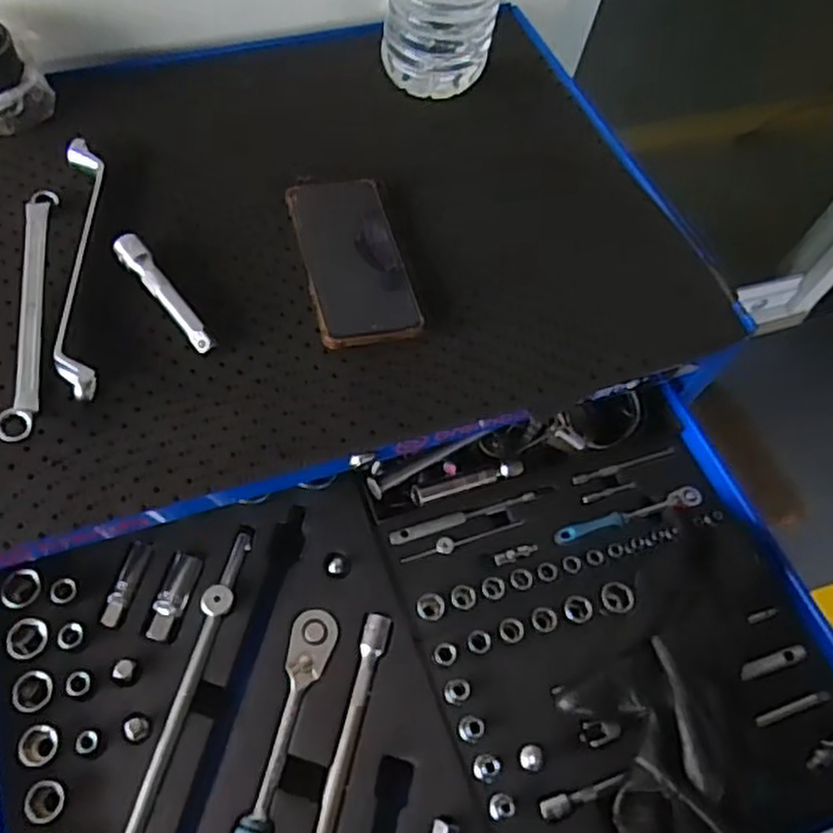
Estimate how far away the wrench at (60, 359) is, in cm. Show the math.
Edges: (83, 138), (74, 396)
Physical size across the view ≈ 20.4 cm
Size in pixels = √((83 − 74)² + (396 − 138)²) = 258 px
Focal length ≈ 720 px
Distance = focal length × physical size / size in pixels = 720 × 20.4 / 258 = 56.9 cm
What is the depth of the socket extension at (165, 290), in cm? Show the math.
Edges: (118, 236), (210, 351)
Physical size across the view ≈ 11.3 cm
Size in pixels = √((210 − 118)² + (351 − 236)²) = 147 px
Distance = focal length × physical size / size in pixels = 720 × 11.3 / 147 = 55.3 cm
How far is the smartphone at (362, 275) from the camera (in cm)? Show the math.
Edges: (334, 181), (377, 343)
Physical size across the view ≈ 13.7 cm
Size in pixels = √((377 − 334)² + (343 − 181)²) = 168 px
Distance = focal length × physical size / size in pixels = 720 × 13.7 / 168 = 58.7 cm
